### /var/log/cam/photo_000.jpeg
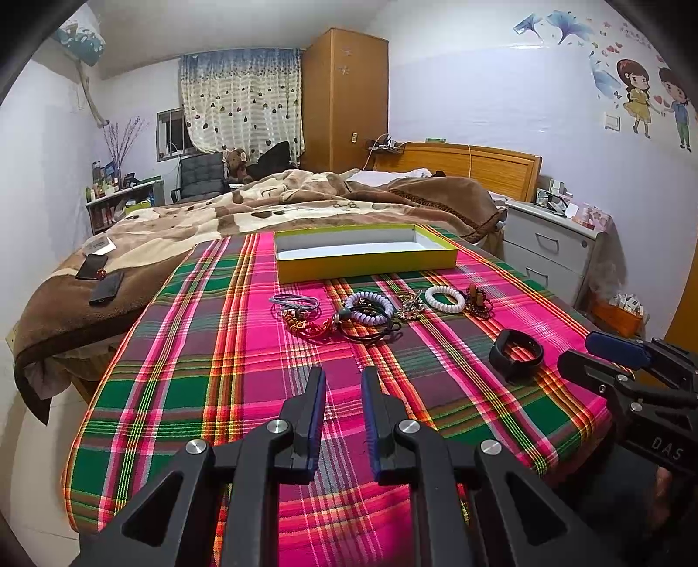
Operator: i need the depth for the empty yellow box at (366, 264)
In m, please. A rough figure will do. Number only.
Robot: 0.4
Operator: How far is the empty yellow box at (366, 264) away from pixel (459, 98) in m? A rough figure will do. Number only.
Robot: 1.8
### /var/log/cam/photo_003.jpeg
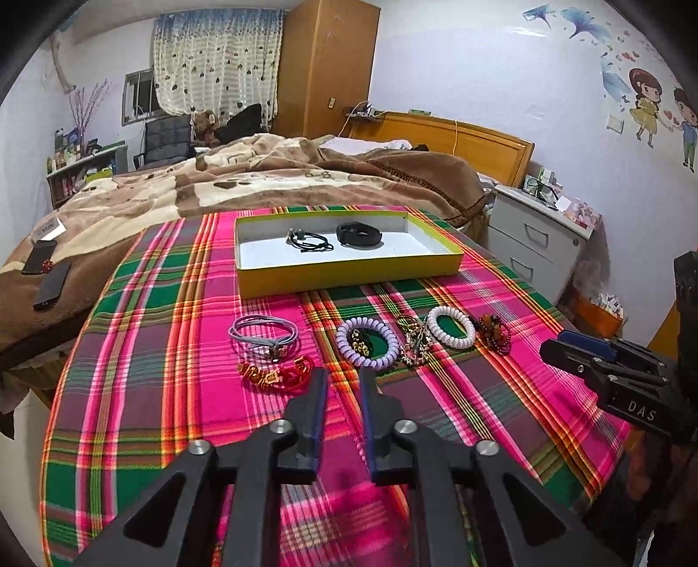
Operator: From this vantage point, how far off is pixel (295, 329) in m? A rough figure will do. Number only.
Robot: 0.2
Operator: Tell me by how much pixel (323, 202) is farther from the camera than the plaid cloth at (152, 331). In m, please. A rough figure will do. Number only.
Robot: 0.5
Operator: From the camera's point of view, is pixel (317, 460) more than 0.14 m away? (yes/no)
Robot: no
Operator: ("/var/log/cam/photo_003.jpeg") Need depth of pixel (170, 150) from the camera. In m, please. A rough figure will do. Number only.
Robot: 1.7
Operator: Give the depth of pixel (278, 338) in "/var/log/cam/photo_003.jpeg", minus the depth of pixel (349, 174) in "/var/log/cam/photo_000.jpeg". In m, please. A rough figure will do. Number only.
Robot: -1.8
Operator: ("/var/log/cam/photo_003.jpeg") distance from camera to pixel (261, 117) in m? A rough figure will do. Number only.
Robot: 2.0
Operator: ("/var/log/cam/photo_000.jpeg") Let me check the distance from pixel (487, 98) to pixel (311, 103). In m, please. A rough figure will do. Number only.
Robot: 1.6
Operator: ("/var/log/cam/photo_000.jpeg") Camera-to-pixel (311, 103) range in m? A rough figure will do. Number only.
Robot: 2.0
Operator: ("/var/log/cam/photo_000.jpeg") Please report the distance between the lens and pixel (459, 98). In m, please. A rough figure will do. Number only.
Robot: 1.3
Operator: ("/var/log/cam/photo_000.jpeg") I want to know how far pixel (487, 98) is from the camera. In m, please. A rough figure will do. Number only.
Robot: 1.1
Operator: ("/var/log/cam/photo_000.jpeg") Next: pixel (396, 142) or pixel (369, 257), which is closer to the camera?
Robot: pixel (369, 257)
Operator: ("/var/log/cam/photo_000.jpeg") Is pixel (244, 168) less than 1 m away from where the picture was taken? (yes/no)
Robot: no
